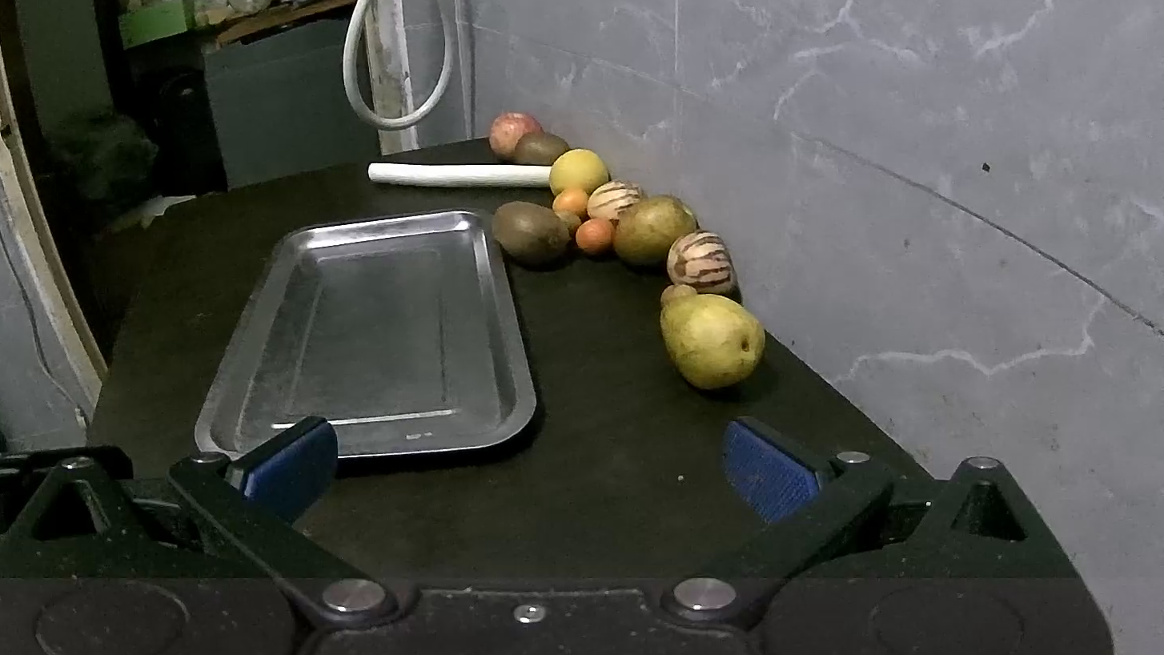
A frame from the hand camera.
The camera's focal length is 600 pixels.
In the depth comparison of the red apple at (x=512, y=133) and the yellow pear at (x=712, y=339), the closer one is the yellow pear.
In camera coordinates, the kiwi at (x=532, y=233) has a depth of 47 cm.
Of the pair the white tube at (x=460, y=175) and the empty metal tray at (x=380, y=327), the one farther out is the white tube.
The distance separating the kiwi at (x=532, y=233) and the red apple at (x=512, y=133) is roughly 25 cm.
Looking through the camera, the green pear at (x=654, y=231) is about 44 cm away.
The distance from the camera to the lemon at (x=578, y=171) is 56 cm.
